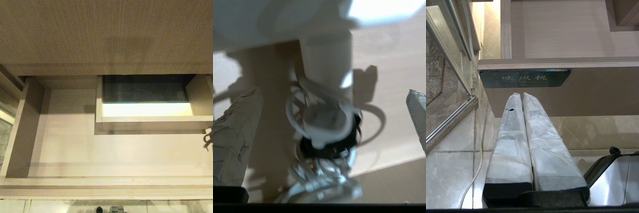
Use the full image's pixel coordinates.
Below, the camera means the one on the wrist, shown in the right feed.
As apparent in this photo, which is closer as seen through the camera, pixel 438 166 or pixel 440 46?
pixel 440 46

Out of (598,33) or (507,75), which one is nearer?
(507,75)

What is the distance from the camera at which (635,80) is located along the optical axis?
0.254 m

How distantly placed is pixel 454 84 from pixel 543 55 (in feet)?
1.063

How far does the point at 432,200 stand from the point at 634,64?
0.572m

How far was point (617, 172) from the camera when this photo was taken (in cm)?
38.8

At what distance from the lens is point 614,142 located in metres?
0.632

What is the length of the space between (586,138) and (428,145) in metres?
0.477

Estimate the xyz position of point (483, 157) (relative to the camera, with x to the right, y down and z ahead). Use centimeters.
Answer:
(-14.9, 15.3, 56.2)

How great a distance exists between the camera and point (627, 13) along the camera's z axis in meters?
0.419

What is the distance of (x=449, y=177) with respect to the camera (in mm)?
530

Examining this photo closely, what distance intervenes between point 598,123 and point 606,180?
292 millimetres

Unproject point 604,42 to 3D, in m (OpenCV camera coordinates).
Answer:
(0.151, -0.137, 0.443)

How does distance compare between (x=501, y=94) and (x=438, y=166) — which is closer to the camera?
(x=501, y=94)

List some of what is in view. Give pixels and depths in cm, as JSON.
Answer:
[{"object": "floor", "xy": [610, 130], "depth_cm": 64.7}]

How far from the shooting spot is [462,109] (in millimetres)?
560

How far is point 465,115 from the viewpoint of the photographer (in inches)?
22.80

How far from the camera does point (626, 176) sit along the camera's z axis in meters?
0.393
